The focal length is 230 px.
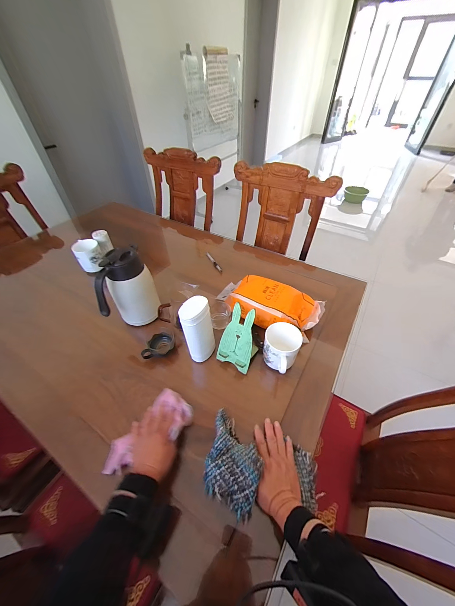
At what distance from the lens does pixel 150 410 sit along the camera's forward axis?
21.35 inches

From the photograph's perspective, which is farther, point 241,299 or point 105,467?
point 241,299

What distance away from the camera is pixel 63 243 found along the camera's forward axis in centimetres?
149.0

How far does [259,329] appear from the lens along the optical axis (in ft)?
2.333

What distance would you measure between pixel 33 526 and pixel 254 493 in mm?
762

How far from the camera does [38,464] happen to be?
83.9 cm

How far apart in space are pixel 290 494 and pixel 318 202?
107.8 centimetres

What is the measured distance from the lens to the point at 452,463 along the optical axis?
511 millimetres

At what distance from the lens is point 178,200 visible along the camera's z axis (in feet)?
4.721

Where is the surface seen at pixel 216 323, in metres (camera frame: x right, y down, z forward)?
(-0.035, 0.064, 0.724)

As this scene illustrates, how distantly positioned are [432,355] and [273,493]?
2.265 m

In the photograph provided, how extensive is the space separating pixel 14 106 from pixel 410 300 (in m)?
3.314

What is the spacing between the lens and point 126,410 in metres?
0.550

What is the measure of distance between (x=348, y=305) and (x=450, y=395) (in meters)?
0.342

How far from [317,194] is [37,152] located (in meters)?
1.879

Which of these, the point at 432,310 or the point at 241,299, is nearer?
the point at 241,299

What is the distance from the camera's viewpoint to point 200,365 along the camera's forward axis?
0.652 meters

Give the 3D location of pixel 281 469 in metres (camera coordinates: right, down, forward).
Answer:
(0.103, 0.318, 0.444)

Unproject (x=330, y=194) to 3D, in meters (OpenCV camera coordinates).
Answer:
(0.446, -0.470, 1.009)

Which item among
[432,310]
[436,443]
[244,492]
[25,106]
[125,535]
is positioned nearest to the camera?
[125,535]

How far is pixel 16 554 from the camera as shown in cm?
57.3

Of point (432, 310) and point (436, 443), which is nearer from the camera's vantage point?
point (436, 443)

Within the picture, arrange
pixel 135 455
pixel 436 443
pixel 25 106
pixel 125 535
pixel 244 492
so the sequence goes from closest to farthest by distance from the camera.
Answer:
pixel 125 535 < pixel 244 492 < pixel 135 455 < pixel 436 443 < pixel 25 106
